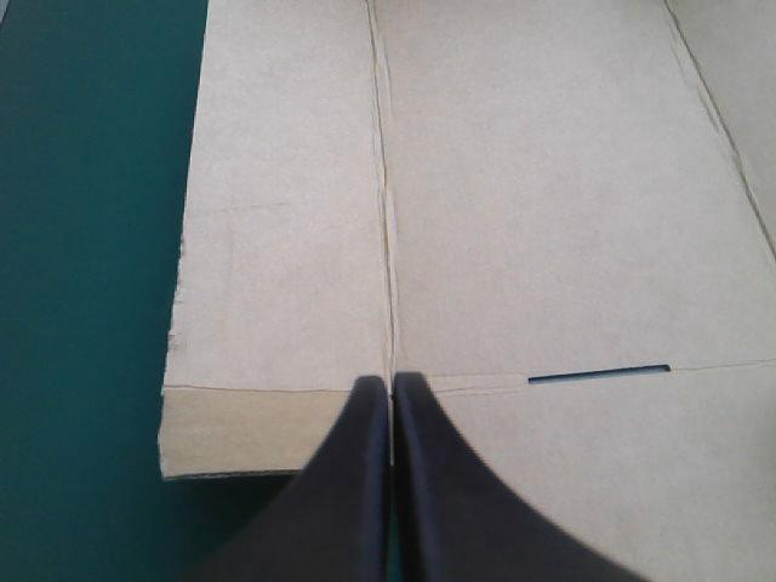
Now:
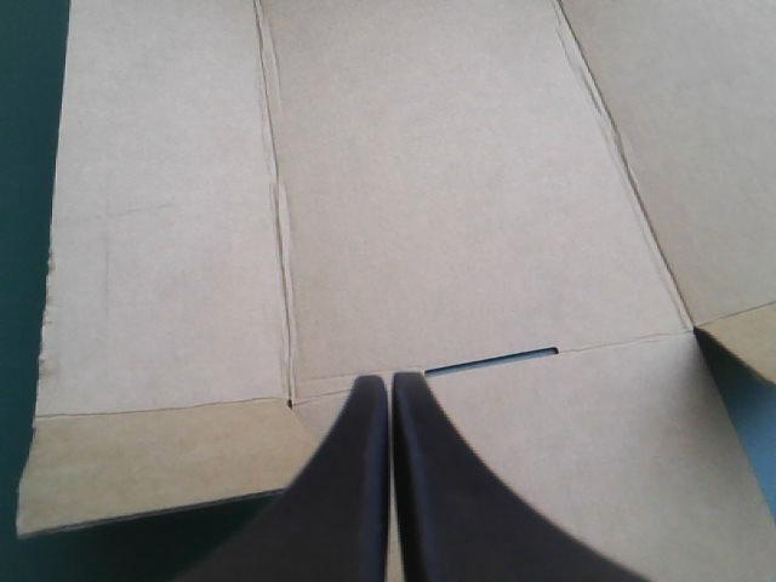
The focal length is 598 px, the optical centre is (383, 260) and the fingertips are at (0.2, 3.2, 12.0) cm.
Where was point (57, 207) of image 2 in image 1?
[190, 199]
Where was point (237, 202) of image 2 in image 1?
[347, 204]
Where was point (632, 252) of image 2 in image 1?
[752, 273]
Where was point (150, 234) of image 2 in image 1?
[269, 229]
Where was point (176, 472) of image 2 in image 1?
[296, 441]
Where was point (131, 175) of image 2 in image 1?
[254, 174]
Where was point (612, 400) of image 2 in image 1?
[729, 423]
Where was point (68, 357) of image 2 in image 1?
[195, 334]
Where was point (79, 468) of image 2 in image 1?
[209, 430]
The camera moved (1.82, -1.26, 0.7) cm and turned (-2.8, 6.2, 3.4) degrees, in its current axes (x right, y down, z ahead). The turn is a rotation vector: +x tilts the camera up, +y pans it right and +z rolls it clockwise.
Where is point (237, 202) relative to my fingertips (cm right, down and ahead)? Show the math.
Match in image 1: (347, 204)
Lens distortion: small
Without the rotation = (347, 204) rotated by (2.8, -6.2, -3.4) degrees = (277, 178)
Parallax in x = 277 − 237 = 40 px
Pixels from centre = 277 − 383 = -106 px
Depth = (focal length × move right − pixels from centre × move ahead) ÷ parallax = (598 × 1.82 − (-106) × 0.7) ÷ 40 = (1088.36 − (-74.2)) ÷ 40 = 1162.56 ÷ 40 = 29.1 cm
Right of the camera = (x − centre x) × depth ÷ focal length = (237 − 383) × 29.1 ÷ 598 = -7.1 cm
Down from the camera = (y − centre y) × depth ÷ focal length = (202 − 260) × 29.1 ÷ 598 = -2.8 cm
Offset = (right, down, depth) − fingertips = (-7.1, -2.8, 29.1) − (0.2, 3.2, 12.0) = (-7.3, -6.0, 17.1) cm
Between the fingers? no
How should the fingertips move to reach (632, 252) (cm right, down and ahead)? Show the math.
Match in image 1: (752, 273)
Lens distortion: small, but the parallax is too slight for a reliable depth
Estimated depth ≈ 27.1 cm
Right of the camera = (x − centre x) × depth ÷ focal length = (632 − 383) × 27.1 ÷ 598 = 11.3 cm
Down from the camera = (y − centre y) × depth ÷ focal length = (252 − 260) × 27.1 ÷ 598 = -0.4 cm
Offset = (right, down, depth) − fingertips = (11.3, -0.4, 27.1) − (0.2, 3.2, 12.0) = (11.1, -3.6, 15.1) cm
Between the fingers? no
